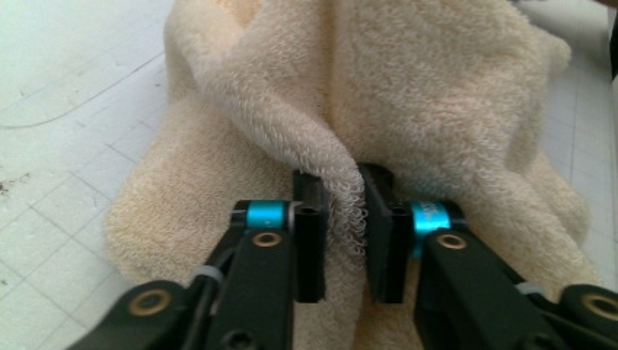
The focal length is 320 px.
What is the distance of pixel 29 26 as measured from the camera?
191mm

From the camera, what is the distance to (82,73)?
17.6 centimetres

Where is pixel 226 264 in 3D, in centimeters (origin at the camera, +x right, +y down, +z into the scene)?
(-1.8, 2.0, 7.0)

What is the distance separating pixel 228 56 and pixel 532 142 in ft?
0.312

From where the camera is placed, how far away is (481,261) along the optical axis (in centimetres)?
6.5

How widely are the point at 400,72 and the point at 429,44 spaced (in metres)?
0.011

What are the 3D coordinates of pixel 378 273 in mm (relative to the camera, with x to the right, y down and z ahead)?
(18, 25, 82)

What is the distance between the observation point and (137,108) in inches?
6.58

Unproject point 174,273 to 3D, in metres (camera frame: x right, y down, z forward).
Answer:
(-0.041, 0.030, 0.096)

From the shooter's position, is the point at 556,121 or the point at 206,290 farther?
the point at 556,121

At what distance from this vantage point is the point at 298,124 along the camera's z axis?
3.66 inches

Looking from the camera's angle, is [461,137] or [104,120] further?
[104,120]

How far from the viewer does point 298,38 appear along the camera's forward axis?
0.305 ft

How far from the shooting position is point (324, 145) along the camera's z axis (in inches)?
3.64

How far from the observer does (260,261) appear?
0.064 metres

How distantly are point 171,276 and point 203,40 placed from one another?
84 millimetres

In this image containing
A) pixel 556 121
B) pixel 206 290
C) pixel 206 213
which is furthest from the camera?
pixel 556 121

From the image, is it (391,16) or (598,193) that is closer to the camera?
(391,16)

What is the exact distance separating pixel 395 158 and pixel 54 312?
0.129 m

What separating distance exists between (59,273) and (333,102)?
0.120m

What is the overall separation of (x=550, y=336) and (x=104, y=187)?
159mm

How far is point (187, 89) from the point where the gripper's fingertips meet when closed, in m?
0.097

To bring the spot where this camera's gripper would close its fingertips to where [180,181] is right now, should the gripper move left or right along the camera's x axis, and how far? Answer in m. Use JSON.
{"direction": "left", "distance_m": 0.056}

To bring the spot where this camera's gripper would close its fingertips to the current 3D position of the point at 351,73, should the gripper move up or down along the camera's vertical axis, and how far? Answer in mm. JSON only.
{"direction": "up", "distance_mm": 38}

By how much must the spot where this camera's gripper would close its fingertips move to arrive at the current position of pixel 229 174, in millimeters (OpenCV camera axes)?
(-38, -8, 0)

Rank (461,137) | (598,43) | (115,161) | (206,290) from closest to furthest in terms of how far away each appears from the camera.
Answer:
(206,290) → (461,137) → (115,161) → (598,43)

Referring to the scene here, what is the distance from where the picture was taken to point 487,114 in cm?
8.5
